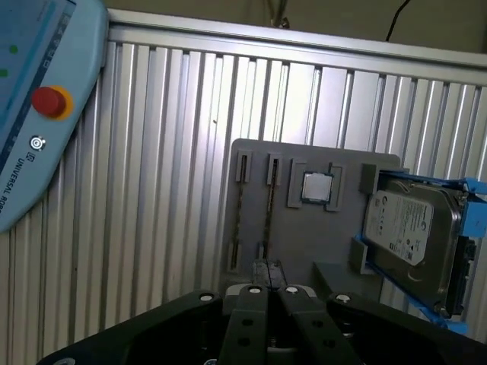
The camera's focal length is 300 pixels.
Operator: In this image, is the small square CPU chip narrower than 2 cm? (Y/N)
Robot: N.
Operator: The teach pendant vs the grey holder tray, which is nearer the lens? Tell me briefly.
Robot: The teach pendant, by the look of it.
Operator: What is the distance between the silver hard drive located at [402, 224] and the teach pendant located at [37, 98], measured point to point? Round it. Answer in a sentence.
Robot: It's about 39 cm.
